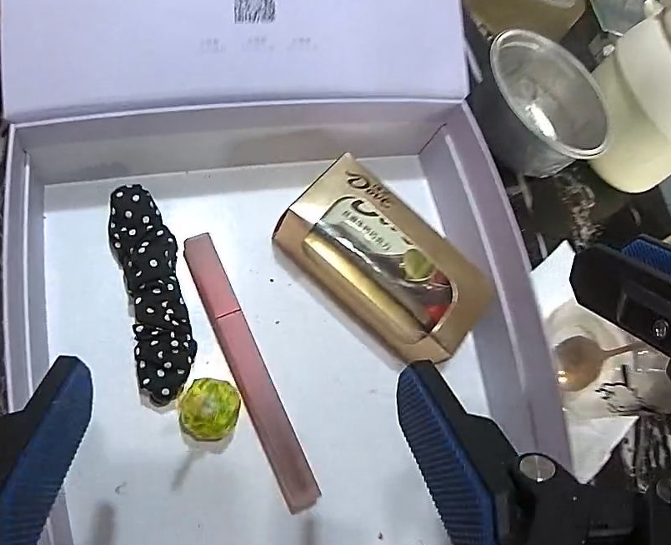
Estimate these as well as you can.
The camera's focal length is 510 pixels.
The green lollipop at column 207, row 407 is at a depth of eight inches.
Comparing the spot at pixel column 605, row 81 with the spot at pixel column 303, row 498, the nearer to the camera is the spot at pixel column 303, row 498.
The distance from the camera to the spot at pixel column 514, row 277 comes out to nine inches.
